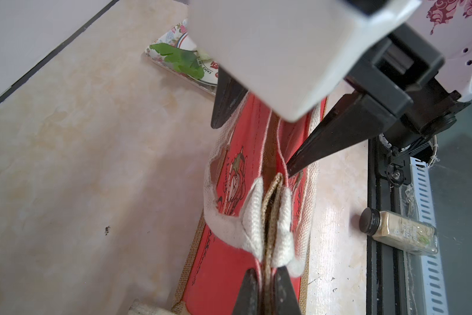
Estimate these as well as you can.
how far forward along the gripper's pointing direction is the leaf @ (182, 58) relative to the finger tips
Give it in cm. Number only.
40.3
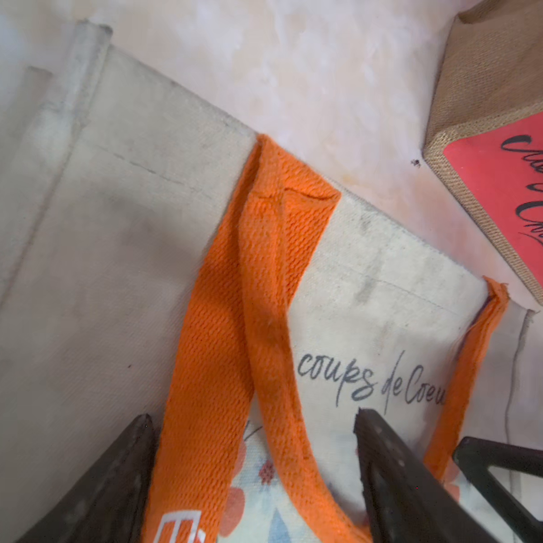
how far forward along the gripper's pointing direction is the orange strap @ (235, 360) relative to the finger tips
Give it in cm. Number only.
2.1
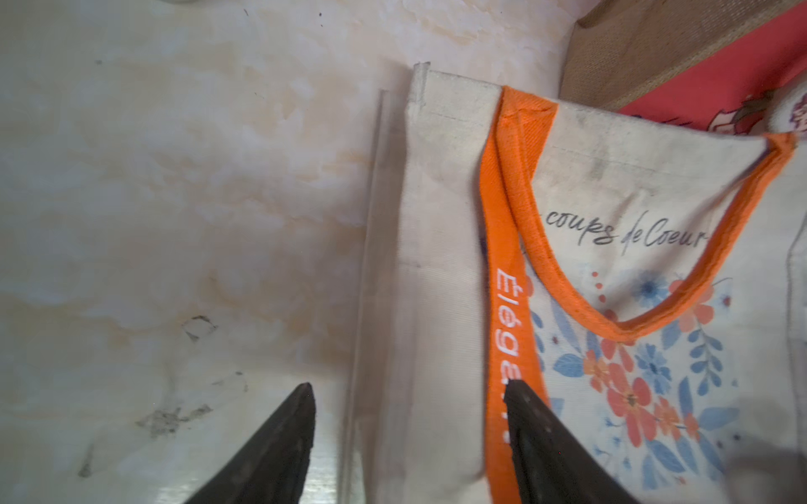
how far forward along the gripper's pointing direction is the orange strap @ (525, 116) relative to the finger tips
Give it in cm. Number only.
13.6
